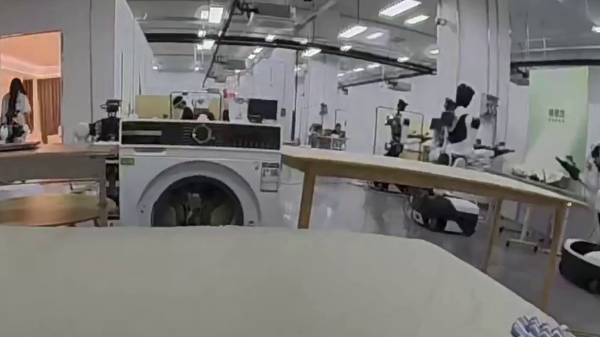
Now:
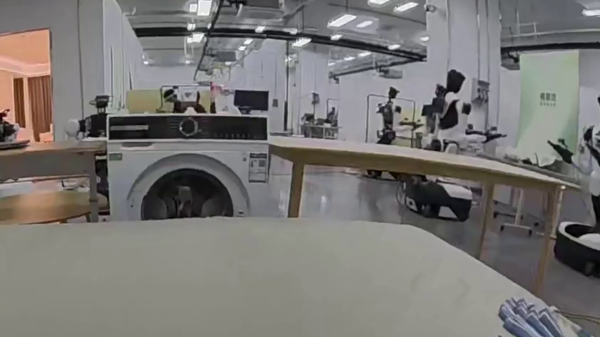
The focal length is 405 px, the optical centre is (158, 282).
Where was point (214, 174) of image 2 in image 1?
[225, 182]
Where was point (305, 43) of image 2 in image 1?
[315, 53]
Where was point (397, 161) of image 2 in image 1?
[405, 174]
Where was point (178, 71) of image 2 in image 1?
[188, 78]
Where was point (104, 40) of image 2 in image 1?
[115, 45]
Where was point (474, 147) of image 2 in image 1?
[482, 162]
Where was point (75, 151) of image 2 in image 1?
[85, 154]
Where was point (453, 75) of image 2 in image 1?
[462, 89]
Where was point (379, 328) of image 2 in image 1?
out of view
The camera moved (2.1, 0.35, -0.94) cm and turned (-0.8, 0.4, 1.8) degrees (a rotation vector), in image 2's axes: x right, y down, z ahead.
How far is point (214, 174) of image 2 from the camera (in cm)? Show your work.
Match in image 1: (225, 182)
Lens distortion: small
Corrected for the turn = (225, 182) rotated by (0.8, -0.4, -1.8) degrees = (219, 174)
Shift in x = 219 − 214 = 5 px, too small to triangulate
Depth by eye ≈ 142.0 cm
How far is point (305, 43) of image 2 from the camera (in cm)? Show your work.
Match in image 1: (315, 53)
Lens distortion: too large to triangulate
Depth by eye ≈ 634.4 cm
